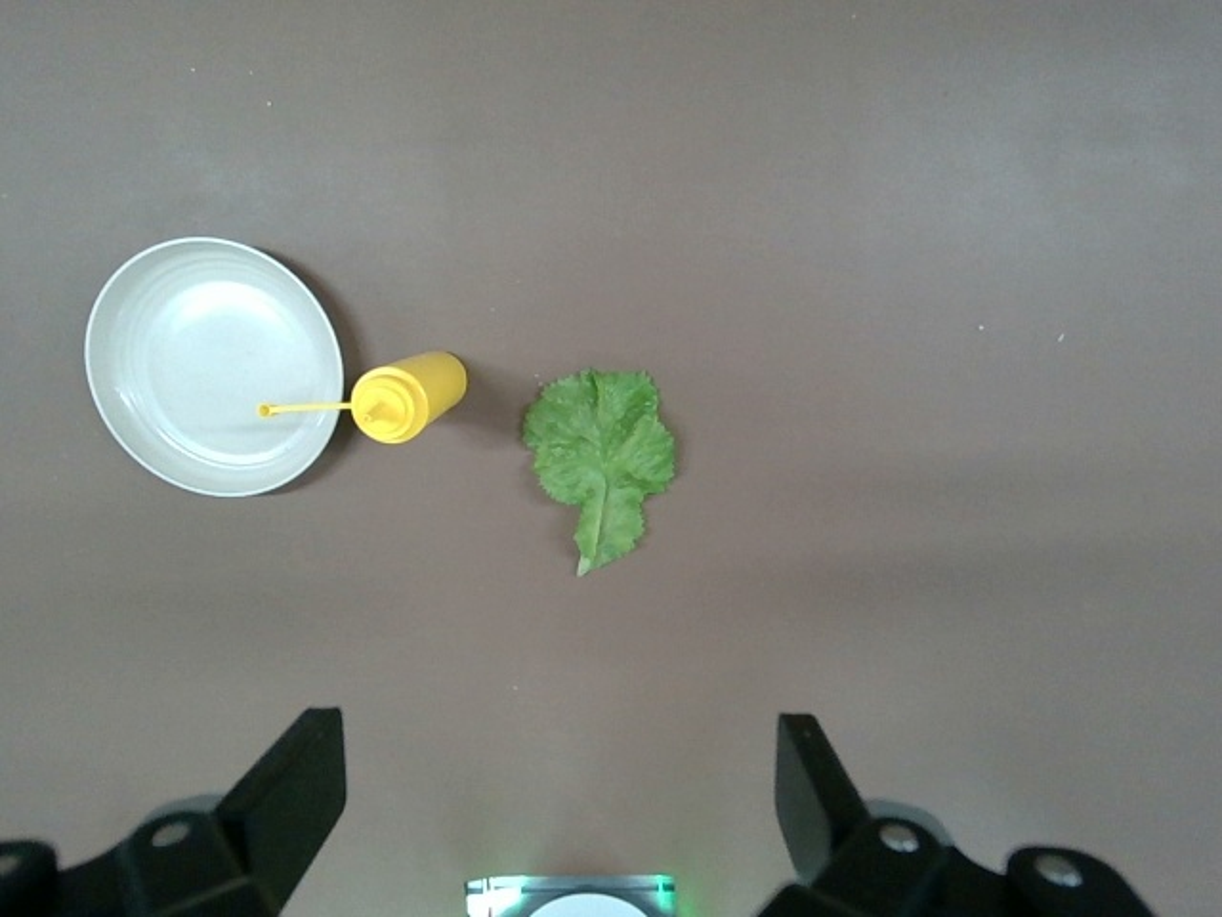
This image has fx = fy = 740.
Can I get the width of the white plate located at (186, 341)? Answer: 193 millimeters
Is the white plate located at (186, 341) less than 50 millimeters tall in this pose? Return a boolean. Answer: True
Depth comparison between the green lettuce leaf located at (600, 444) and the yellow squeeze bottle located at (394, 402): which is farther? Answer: The green lettuce leaf
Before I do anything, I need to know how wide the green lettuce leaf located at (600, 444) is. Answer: 109 millimeters
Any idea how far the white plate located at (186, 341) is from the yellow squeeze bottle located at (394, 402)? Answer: 255 millimeters
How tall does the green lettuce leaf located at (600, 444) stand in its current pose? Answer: 21 millimeters
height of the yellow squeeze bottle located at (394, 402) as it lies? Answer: 155 millimeters
